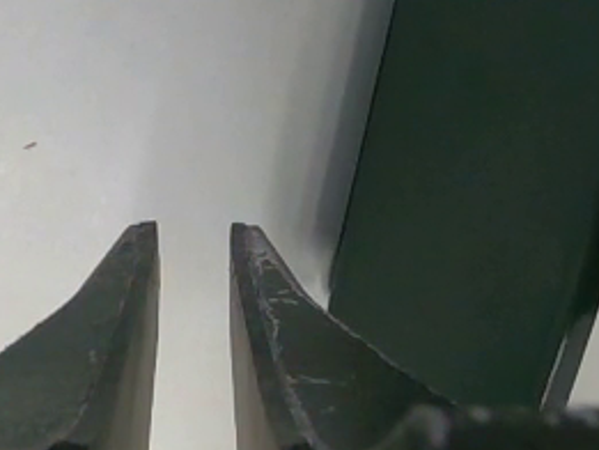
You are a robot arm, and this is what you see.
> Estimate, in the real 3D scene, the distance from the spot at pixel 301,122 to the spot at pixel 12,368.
roughly 7.0 in
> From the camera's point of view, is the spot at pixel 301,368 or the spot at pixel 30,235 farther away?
the spot at pixel 30,235
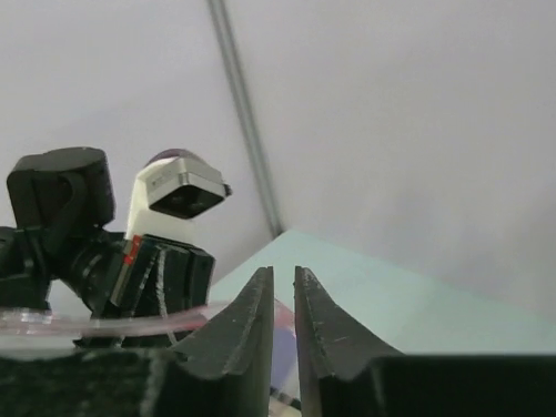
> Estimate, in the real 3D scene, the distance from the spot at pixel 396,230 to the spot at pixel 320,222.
roughly 8.3 in
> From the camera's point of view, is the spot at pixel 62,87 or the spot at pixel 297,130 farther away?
the spot at pixel 297,130
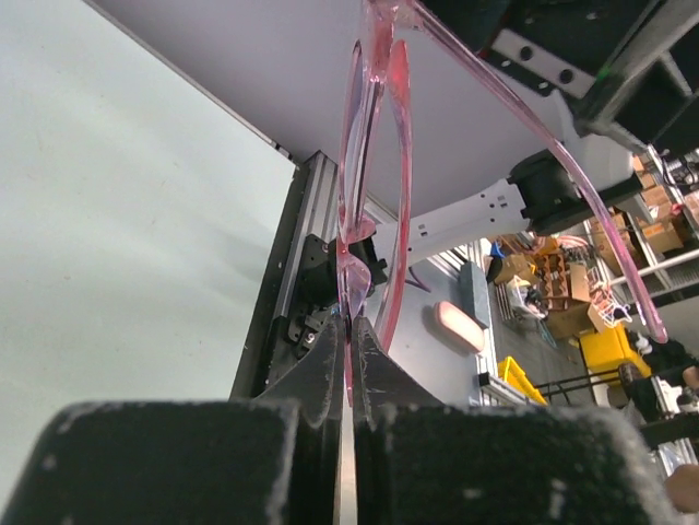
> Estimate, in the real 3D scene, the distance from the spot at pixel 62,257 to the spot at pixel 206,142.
roughly 11.3 in
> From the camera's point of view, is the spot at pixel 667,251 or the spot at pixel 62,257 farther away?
the spot at pixel 667,251
